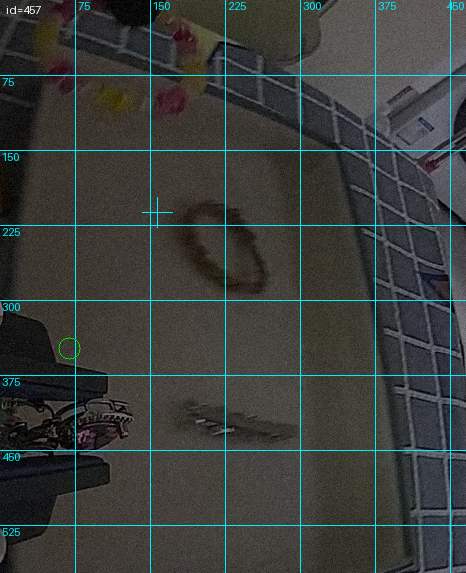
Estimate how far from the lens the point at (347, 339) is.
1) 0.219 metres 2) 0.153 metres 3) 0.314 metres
3
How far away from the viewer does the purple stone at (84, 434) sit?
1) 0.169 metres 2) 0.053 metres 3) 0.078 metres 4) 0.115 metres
4
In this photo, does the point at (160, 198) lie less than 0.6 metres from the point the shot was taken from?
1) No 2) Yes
2
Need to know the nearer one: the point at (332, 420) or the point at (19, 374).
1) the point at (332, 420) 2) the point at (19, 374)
2
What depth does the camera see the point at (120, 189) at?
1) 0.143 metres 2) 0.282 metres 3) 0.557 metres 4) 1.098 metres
2
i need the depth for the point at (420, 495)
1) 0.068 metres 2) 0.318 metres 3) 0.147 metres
2
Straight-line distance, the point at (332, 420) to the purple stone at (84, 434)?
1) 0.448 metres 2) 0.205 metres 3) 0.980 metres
2
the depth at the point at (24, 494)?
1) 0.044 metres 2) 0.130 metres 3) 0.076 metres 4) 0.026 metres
3
